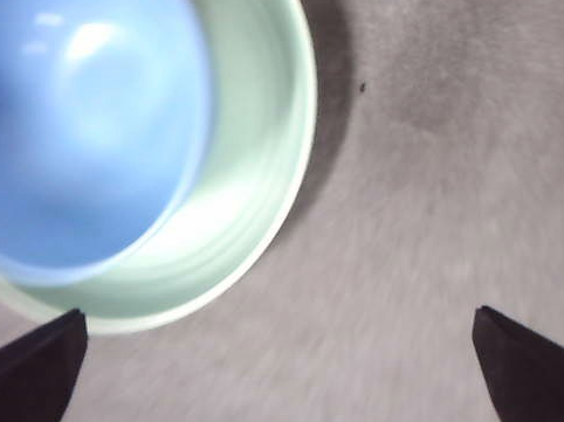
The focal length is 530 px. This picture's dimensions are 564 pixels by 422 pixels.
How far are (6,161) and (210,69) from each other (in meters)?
0.105

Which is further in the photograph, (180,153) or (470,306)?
(180,153)

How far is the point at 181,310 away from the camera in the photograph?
0.750ft

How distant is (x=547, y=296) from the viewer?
215mm

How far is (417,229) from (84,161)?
16.1 cm

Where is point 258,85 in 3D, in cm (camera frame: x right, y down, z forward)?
(-1.1, -5.7, 23.7)

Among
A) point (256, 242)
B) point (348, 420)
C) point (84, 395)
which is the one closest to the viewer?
point (256, 242)

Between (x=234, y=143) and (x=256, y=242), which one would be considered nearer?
(x=256, y=242)

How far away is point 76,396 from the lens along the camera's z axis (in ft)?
0.909

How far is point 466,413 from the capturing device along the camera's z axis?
0.228m

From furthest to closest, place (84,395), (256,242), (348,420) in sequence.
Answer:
(84,395), (348,420), (256,242)

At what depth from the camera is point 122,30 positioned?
25.0cm

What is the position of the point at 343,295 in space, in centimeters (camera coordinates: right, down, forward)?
(2.7, 3.8, 23.6)

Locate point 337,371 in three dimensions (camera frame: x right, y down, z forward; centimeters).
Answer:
(2.5, 7.2, 24.0)

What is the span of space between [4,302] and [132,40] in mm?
155

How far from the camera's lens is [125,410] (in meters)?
0.270

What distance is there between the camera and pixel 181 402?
0.859ft

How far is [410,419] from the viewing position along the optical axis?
0.767ft

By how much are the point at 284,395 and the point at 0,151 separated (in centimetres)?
17.5

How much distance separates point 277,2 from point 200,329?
0.155m

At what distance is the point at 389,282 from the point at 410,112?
74 millimetres

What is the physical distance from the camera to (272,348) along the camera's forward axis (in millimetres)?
247
